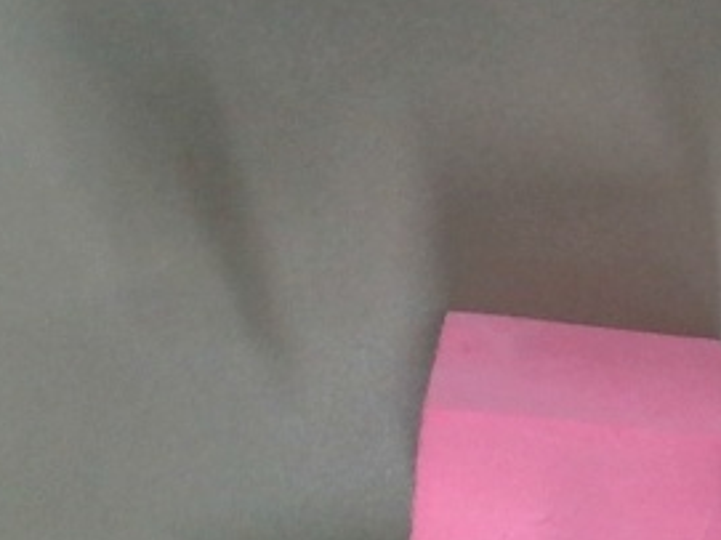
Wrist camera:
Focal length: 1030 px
What distance is the red cube at (589, 530) from the camera at? Give it in cm. Answer in JSON. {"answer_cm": 16.1}
How far is pixel (629, 152) from me, looking through this camera? Give it in cm. Answer in JSON. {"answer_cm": 20.4}
In terms of distance from the camera, does pixel (605, 434) exceed pixel (389, 254)? Answer in JSON. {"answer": false}
How far into the scene is pixel (17, 227), counting from the camera? Give it in cm. Answer in JSON. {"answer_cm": 22.6}
